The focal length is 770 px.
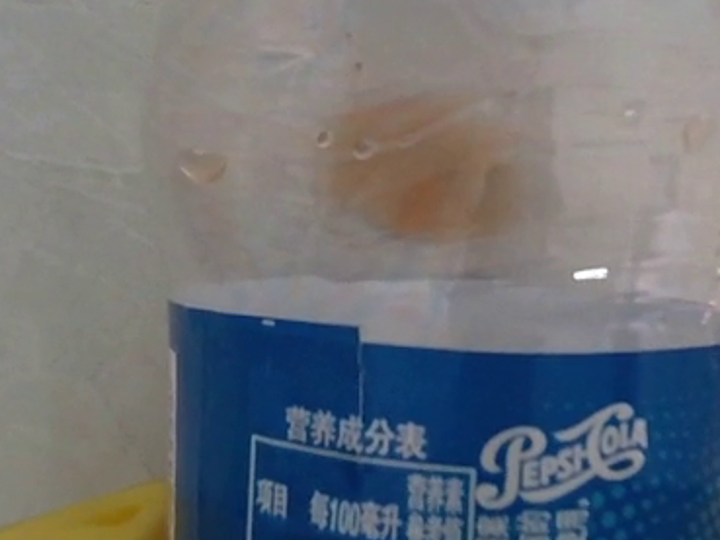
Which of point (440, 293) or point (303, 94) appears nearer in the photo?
point (440, 293)

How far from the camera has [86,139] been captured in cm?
10.4

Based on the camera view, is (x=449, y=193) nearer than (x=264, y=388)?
No

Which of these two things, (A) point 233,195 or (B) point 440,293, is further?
(A) point 233,195

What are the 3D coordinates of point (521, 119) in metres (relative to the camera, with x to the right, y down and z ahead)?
(0.021, -0.020, 0.099)

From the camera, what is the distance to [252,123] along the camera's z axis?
0.332 feet

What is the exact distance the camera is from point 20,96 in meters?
0.10

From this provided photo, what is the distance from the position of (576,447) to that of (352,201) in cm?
4.7

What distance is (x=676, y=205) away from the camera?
0.350 ft

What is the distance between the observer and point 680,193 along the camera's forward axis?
107 millimetres

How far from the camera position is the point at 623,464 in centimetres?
6.0

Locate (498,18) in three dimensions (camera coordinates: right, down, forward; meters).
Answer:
(0.019, -0.034, 0.101)

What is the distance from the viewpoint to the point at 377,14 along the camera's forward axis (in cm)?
10.1

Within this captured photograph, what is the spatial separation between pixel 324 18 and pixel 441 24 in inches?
0.62

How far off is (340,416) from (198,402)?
16 millimetres

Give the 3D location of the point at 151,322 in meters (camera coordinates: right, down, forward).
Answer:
(-0.028, 0.007, 0.106)

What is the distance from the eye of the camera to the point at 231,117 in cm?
10.2

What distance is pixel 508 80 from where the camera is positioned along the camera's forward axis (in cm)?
10.0

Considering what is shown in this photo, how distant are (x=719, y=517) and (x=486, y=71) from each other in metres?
0.06

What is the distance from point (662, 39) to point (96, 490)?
100 millimetres
